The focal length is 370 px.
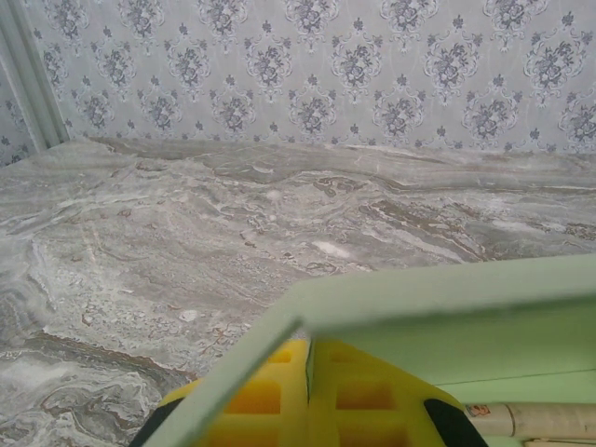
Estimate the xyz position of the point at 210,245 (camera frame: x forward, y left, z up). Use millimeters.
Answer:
(291, 73, -17)

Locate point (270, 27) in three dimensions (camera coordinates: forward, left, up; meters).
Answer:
(0.465, 0.041, 0.252)

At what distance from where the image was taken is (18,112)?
54.6 centimetres

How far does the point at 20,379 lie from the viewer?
0.187 m

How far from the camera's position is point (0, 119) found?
52.4cm

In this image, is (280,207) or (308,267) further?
(280,207)

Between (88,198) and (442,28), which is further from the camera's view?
(442,28)

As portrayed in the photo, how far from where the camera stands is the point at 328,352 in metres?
0.081

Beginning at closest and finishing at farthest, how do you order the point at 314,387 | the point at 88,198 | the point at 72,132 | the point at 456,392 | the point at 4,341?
1. the point at 314,387
2. the point at 456,392
3. the point at 4,341
4. the point at 88,198
5. the point at 72,132

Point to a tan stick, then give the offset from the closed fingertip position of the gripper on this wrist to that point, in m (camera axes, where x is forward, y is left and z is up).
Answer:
(535,421), offset (0.042, -0.086, -0.039)

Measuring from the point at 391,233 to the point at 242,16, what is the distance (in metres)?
0.354

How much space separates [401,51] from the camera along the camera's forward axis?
0.451m

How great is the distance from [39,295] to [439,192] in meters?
0.344

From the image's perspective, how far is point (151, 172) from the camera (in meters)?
0.432

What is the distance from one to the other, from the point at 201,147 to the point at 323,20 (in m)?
0.229

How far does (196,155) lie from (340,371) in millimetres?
446

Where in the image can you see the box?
[438, 307]

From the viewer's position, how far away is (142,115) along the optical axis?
1.840ft

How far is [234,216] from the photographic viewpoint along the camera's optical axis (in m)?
0.331
